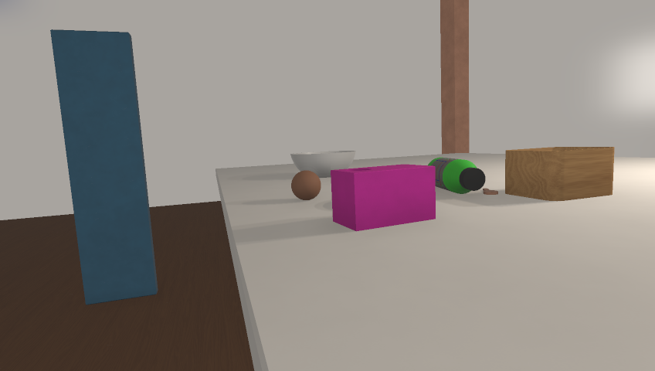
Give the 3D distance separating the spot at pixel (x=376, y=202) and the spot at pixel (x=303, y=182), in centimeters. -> 19
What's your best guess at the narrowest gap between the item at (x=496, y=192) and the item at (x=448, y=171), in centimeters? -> 1
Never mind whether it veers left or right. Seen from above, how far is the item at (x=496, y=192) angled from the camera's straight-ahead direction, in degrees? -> 11
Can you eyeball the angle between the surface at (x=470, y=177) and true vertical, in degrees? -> 0
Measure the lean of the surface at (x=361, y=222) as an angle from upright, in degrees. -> 0
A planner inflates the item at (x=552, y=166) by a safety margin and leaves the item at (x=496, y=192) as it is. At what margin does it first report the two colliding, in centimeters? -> 1
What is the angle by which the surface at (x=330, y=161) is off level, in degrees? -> 66
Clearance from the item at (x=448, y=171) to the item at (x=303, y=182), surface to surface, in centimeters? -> 17
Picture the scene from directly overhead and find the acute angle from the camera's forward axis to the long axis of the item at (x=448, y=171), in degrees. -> 4
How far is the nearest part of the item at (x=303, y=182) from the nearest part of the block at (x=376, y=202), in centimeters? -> 13
